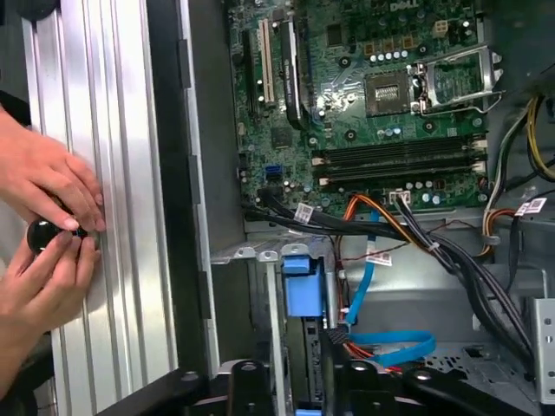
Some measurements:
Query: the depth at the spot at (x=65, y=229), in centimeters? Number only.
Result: 38.4
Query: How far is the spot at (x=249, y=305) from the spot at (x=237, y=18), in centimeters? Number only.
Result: 31.4
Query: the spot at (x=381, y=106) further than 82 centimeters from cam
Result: no
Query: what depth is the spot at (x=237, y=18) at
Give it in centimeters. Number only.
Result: 36.9
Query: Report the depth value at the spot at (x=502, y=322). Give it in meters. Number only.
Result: 0.233
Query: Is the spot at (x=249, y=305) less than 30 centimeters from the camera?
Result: no
